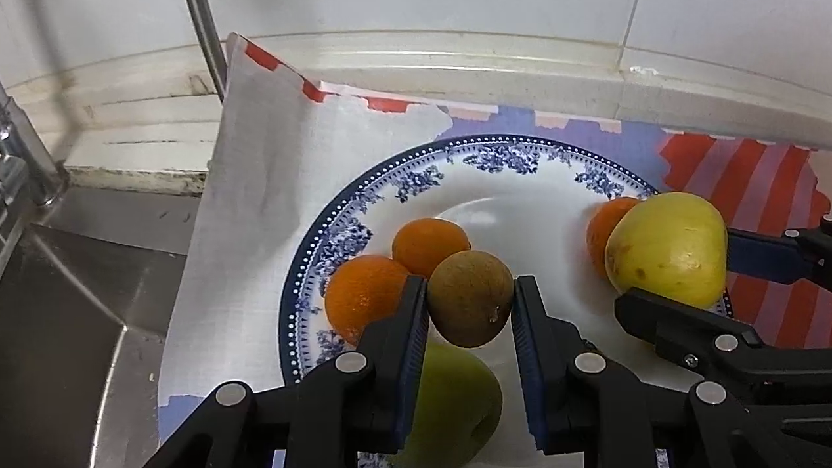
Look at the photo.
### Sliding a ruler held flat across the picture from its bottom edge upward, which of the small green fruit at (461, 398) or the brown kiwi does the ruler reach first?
the small green fruit

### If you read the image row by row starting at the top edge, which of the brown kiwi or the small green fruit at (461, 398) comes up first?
the brown kiwi

